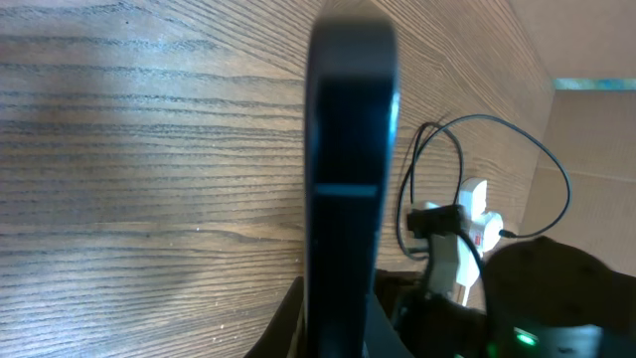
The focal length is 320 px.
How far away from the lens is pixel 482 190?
1.760 feet

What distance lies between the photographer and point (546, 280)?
6.04 inches

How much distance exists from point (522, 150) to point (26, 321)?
86.8 centimetres

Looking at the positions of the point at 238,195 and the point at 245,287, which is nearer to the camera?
the point at 238,195

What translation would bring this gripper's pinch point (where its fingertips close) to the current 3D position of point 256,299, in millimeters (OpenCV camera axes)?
(-52, 68, 178)

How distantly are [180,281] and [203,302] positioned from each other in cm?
2.8

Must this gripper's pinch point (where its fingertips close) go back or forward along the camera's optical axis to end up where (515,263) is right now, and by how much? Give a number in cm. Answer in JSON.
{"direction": "forward", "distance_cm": 7.2}

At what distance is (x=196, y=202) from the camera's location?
218mm

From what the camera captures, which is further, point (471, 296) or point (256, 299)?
point (471, 296)

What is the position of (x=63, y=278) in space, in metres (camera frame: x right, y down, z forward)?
(-0.139, 0.054, 0.173)

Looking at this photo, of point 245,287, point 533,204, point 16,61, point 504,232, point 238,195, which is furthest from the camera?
point 533,204

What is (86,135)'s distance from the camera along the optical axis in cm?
16.8

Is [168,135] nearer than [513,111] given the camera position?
Yes

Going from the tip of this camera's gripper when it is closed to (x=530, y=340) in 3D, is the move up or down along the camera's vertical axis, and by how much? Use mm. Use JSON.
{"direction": "down", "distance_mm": 40}

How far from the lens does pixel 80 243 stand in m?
0.176

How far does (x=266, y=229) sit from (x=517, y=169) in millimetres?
711

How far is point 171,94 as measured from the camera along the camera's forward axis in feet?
0.636

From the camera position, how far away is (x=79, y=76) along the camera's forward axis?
0.161 m

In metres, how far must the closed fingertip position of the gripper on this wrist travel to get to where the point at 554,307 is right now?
0.117

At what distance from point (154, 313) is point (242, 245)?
0.074m

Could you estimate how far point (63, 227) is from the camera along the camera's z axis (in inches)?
6.65

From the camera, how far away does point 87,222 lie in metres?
0.176

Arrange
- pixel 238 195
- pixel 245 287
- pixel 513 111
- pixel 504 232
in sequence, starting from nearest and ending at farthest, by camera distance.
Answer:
pixel 238 195 < pixel 245 287 < pixel 504 232 < pixel 513 111

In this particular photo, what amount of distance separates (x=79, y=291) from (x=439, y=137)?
16.54 inches

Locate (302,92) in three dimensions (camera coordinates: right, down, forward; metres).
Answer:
(-0.013, -0.070, 0.263)

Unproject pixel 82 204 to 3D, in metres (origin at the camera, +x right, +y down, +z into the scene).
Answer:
(-0.128, 0.013, 0.173)
